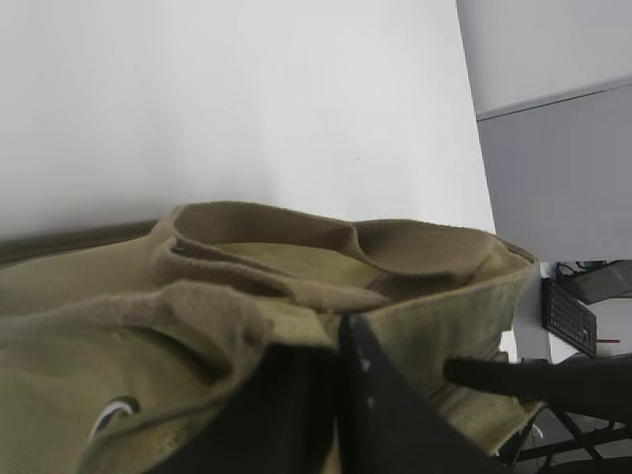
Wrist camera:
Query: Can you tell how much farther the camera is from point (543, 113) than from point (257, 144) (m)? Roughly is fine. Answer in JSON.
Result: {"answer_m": 0.74}
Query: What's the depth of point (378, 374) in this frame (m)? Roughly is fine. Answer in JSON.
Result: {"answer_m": 0.09}
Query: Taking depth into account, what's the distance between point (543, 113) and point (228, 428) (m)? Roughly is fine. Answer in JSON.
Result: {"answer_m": 1.20}
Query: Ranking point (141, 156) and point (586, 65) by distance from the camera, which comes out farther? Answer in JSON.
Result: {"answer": "point (586, 65)"}
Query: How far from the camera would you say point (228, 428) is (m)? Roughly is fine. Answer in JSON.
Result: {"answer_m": 0.07}
